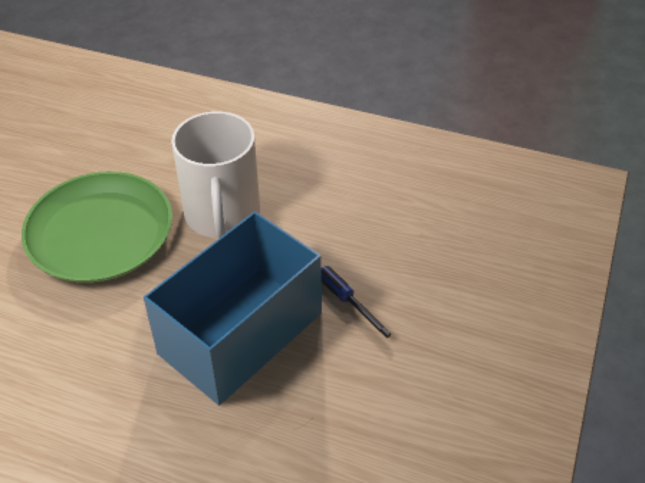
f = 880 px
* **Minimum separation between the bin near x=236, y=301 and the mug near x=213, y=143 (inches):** 1.3 inches
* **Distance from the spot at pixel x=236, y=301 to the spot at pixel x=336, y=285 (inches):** 4.0 inches
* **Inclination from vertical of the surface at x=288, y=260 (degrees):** 0°
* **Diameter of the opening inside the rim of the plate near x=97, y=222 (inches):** 5.9 inches
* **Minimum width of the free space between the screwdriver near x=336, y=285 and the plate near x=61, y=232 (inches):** 6.4 inches
